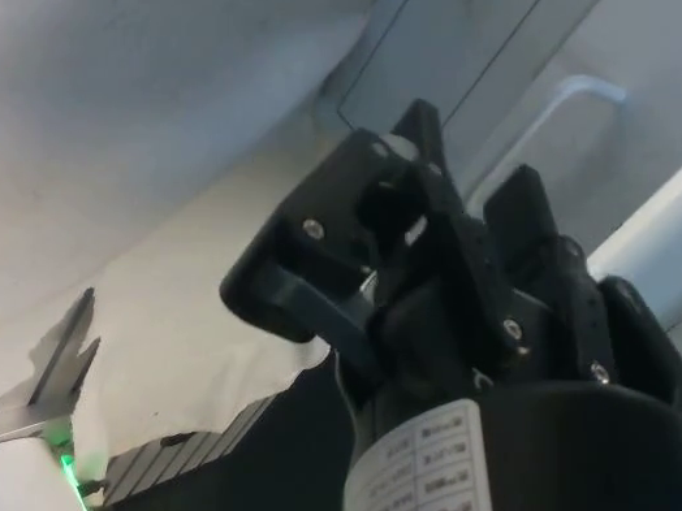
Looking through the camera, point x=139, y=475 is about 103.2 cm away.
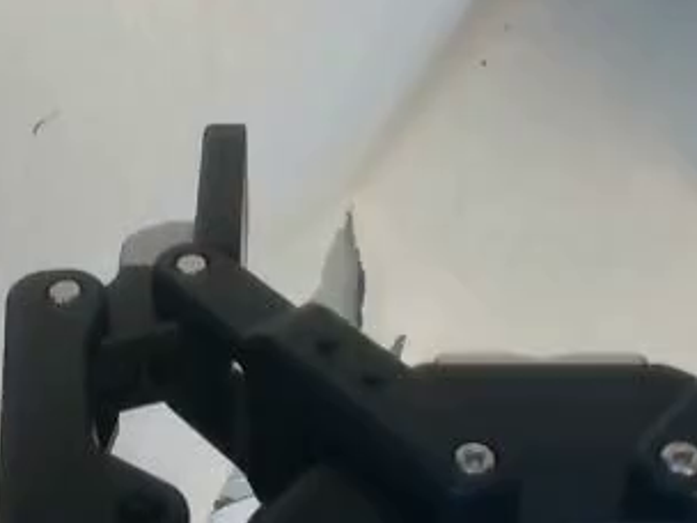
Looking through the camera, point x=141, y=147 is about 64.4 cm away.
